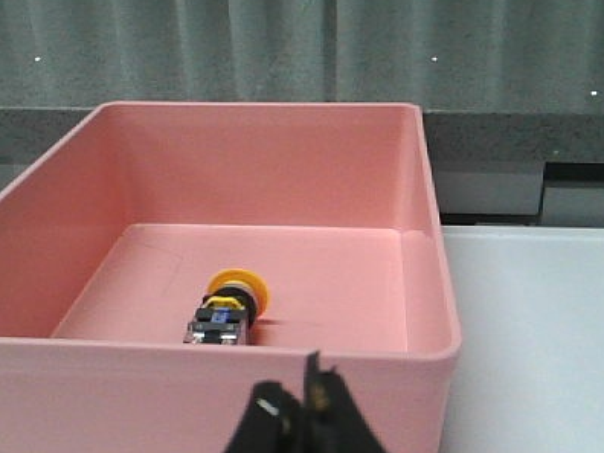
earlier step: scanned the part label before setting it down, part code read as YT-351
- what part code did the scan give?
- YT-351
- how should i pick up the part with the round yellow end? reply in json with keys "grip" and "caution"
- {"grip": "close gently around the sides of the body", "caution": "don't press on the round end or squeeze too hard"}
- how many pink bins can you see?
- there's one pink bin.
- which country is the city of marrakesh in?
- morocco
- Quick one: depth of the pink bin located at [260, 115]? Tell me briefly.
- Somewhere near 55.6 centimeters.
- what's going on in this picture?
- a small part with a round yellow end and a dark body lies in an open pink bin, with a pale surface to the right and a grey ridged backdrop behind.
